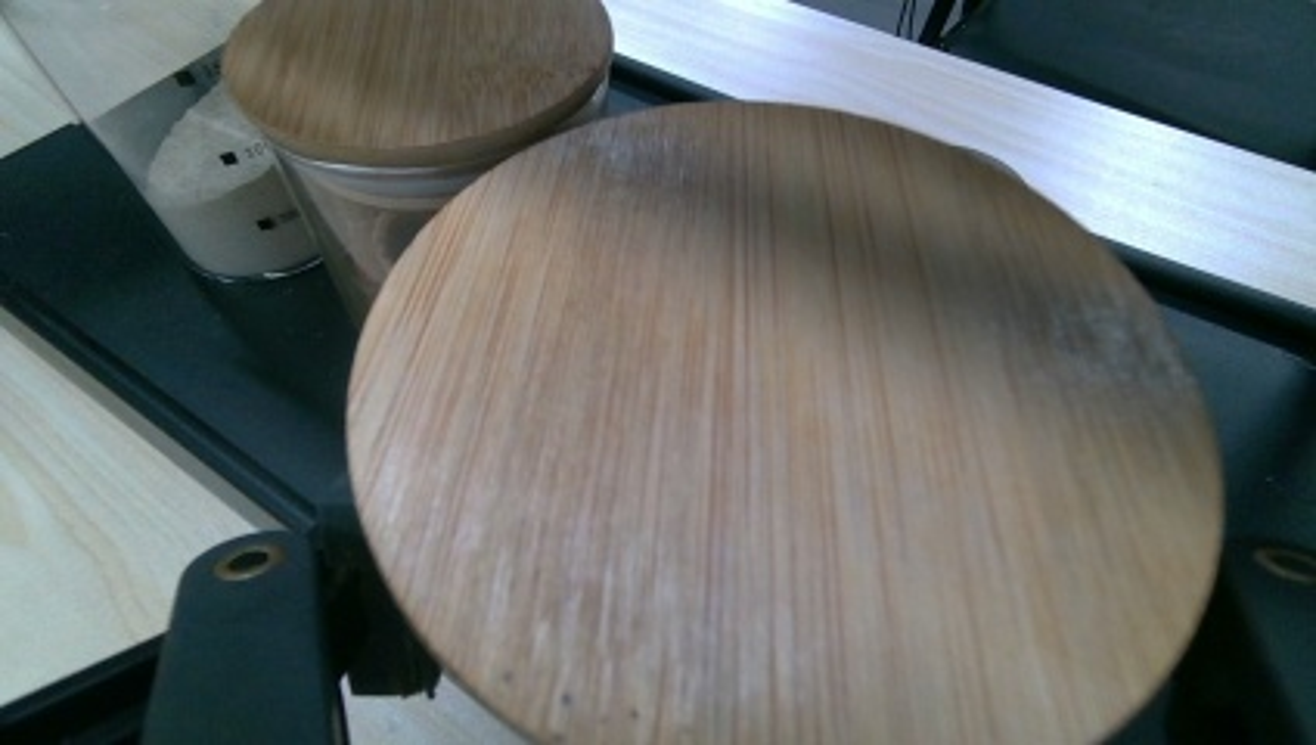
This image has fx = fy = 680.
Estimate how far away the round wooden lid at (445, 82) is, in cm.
11.3
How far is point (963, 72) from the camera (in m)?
0.29
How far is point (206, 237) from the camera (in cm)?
18.4
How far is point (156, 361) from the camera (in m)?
0.18
